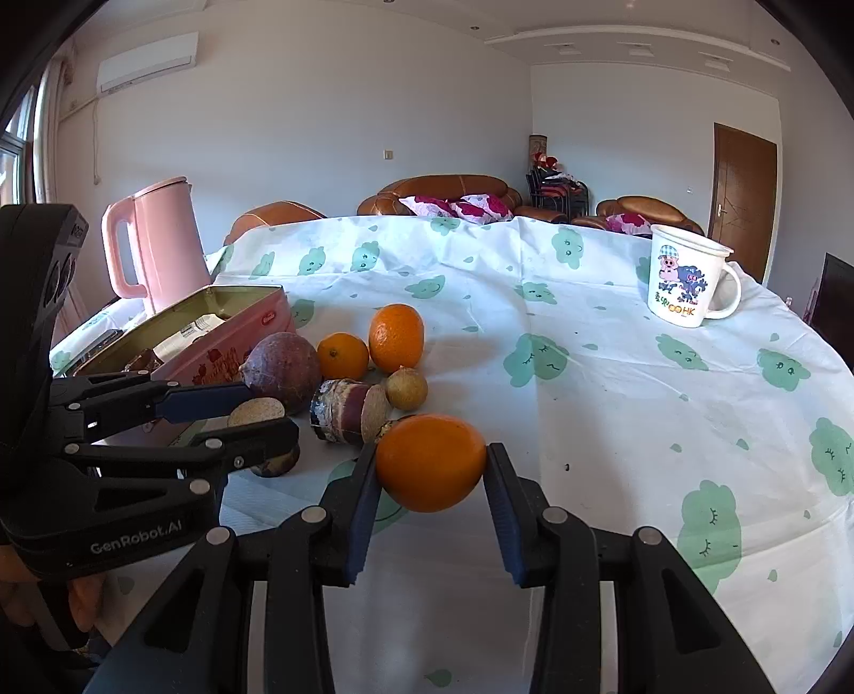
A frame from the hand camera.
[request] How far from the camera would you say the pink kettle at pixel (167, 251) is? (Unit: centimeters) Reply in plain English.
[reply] Seen from the camera, the pink kettle at pixel (167, 251) lies at a depth of 37cm.
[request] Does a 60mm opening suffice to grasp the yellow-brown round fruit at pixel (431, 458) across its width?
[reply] Yes.
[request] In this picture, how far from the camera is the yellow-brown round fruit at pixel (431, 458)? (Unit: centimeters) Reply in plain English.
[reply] The distance between the lens and the yellow-brown round fruit at pixel (431, 458) is 10cm.
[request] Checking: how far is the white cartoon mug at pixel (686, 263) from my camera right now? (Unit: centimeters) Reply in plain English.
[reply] From the lens, the white cartoon mug at pixel (686, 263) is about 24cm away.
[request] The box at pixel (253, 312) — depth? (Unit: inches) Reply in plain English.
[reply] The distance from the camera to the box at pixel (253, 312) is 9in.
